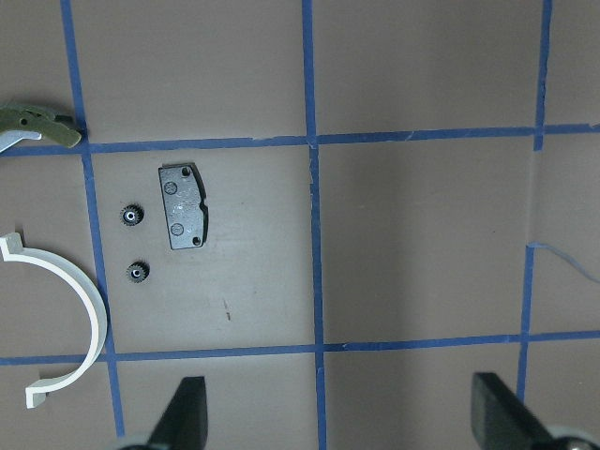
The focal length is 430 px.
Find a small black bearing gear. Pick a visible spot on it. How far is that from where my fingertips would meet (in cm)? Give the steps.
Where the fingertips would meet: at (336, 382), depth: about 16.0 cm
Small black bearing gear: at (132, 215), depth: about 46.7 cm
Ahead = object depth - fingertip depth = 46.7 - 16.0 = 30.7 cm
Right of the fingertips: about -19.5 cm
Down from the fingertips: about -7.0 cm
Total distance = sqrt(ahead^2 + right^2 + down^2) = sqrt(30.7^2 + (-19.5)^2 + (-7.0)^2) = 37.0 cm
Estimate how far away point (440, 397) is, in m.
0.52
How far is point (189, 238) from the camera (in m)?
0.47
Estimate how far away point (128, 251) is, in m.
0.48
